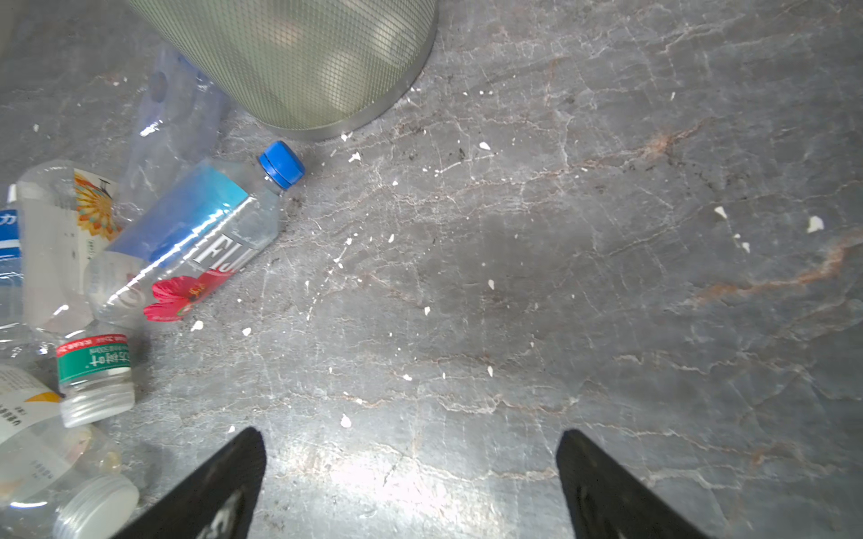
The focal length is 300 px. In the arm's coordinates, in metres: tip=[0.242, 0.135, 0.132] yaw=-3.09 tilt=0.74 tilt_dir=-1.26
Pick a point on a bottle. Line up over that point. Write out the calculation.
Bottle: at (211, 223)
Spot straight below the gripper: (450, 391)
Error right in the picture ≈ -0.160 m
Error up in the picture ≈ 0.109 m
Picture right, in the arm's axes = (cos(yaw), sin(yaw)) = (cos(-3.09), sin(-3.09)) = (-0.999, -0.052)
Picture up, in the arm's axes = (-sin(yaw), cos(yaw)) = (0.052, -0.999)
Move = error right × picture right + error up × picture up = -0.160 × (-0.999, -0.052) + 0.109 × (0.052, -0.999) = (0.166, -0.101) m
Target = tip + move = (0.242, 0.135) + (0.166, -0.101) = (0.408, 0.034) m
Distance to move = √(0.166² + (-0.101)²) = 0.194 m
Lined up already (within 0.02 m)? 0.194 ≥ 0.02, so no
